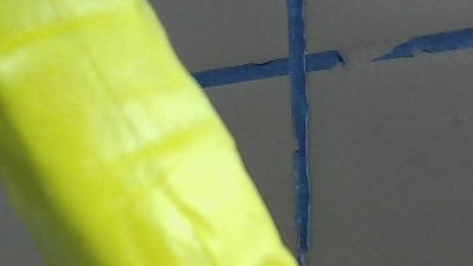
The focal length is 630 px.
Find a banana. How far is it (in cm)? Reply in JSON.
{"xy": [112, 154], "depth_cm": 11.1}
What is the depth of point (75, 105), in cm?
11.1
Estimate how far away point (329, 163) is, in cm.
33.6
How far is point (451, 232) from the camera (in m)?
0.309
